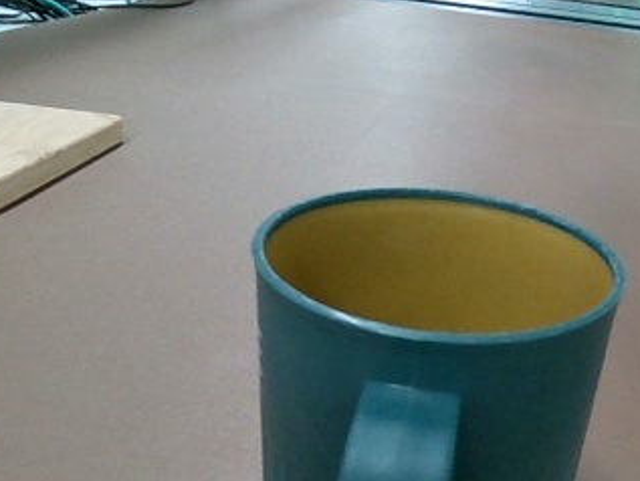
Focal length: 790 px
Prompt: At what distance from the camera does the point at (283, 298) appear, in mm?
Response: Around 153 mm.

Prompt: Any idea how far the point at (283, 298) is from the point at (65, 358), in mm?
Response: It's about 172 mm.

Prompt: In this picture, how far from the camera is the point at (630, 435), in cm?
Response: Around 26.0 cm.

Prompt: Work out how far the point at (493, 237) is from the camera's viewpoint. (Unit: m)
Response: I'd say 0.200 m.

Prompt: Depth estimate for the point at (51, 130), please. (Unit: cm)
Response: That's 52.0 cm.

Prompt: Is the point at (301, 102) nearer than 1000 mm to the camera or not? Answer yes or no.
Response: yes

